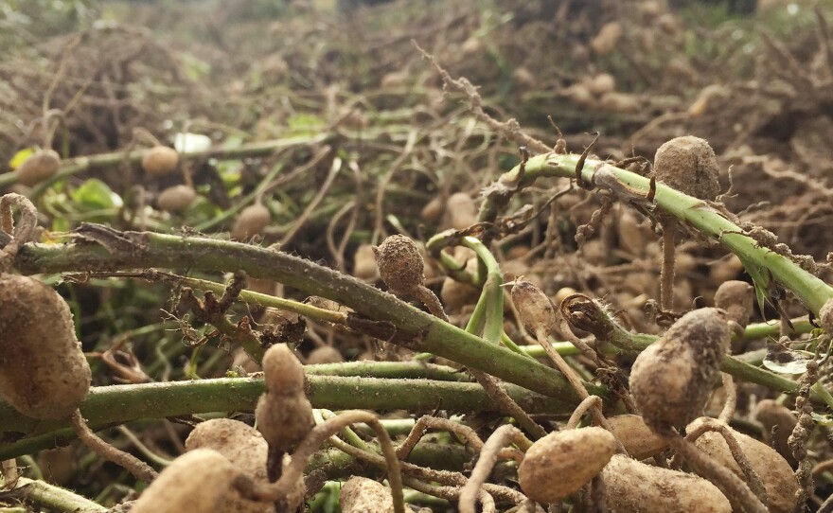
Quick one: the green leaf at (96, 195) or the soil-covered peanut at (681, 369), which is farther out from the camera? The green leaf
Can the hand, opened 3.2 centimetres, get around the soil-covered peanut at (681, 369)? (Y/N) Y
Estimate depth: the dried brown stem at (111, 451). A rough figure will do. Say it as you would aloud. Twenty-four centimetres
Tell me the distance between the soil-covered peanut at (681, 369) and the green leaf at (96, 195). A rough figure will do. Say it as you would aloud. Thirty-six centimetres
